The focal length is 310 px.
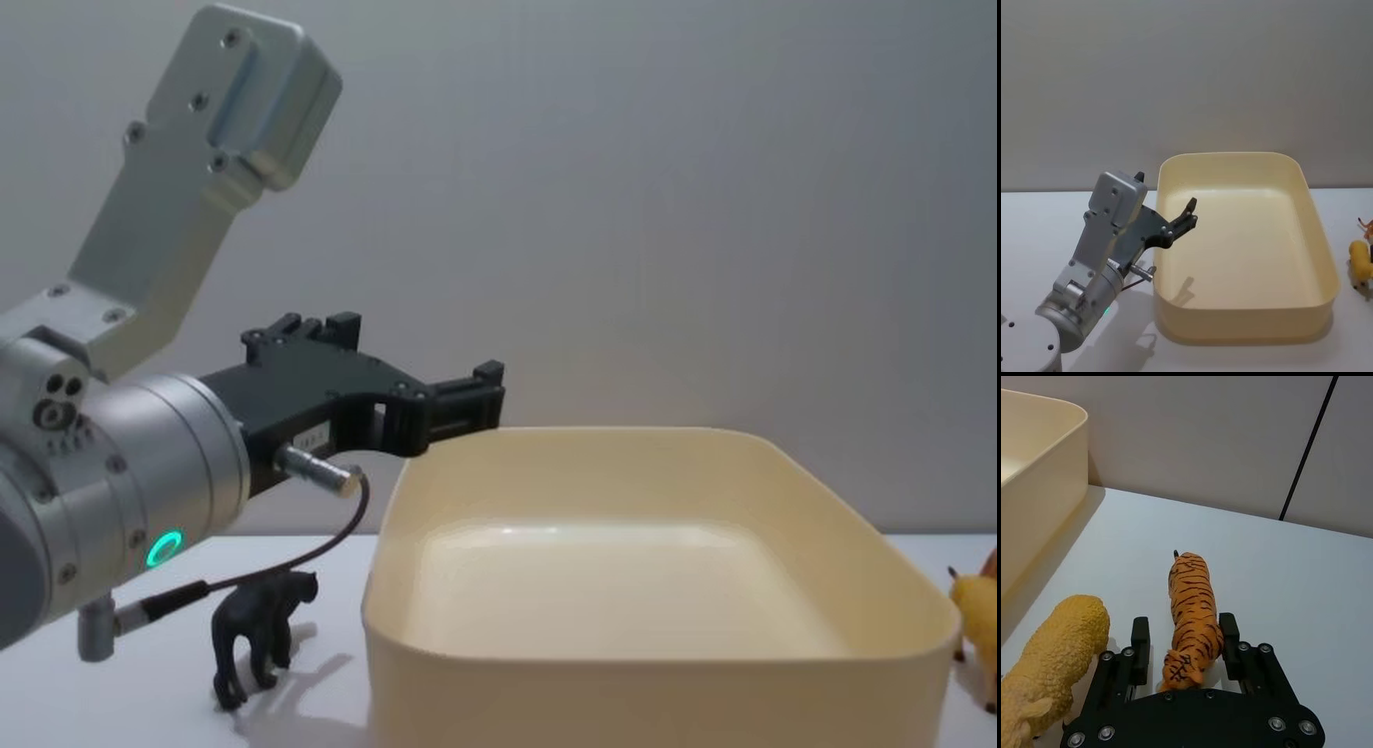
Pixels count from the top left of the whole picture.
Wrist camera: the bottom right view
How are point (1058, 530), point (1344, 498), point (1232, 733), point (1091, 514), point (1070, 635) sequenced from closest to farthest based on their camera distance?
point (1232, 733) → point (1070, 635) → point (1058, 530) → point (1091, 514) → point (1344, 498)

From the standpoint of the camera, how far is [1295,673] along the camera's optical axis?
0.640 ft

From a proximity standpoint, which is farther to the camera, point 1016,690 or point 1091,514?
point 1091,514

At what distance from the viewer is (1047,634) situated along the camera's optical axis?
0.135 meters

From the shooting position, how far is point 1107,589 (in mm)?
225

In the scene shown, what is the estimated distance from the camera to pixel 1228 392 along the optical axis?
0.266 metres

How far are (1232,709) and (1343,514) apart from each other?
277 millimetres

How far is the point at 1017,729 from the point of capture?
0.103 meters

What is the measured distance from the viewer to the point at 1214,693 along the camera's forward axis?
0.115 m

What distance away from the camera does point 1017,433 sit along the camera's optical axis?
31.2 centimetres

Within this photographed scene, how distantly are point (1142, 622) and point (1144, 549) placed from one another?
103mm

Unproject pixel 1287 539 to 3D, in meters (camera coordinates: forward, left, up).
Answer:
(0.295, -0.096, 0.022)

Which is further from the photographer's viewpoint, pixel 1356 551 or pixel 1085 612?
pixel 1356 551

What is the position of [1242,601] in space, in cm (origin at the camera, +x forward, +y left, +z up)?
(23.5, -4.2, -3.0)

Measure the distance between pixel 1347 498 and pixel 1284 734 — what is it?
274 mm

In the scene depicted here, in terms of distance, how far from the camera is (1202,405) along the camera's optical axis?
276 millimetres

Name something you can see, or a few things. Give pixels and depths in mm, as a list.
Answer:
- box wall (1008, 524): 177 mm
- yellow woolly animal (1058, 666): 125 mm
- orange striped tiger toy (1191, 601): 171 mm

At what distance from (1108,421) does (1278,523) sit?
7.81 inches
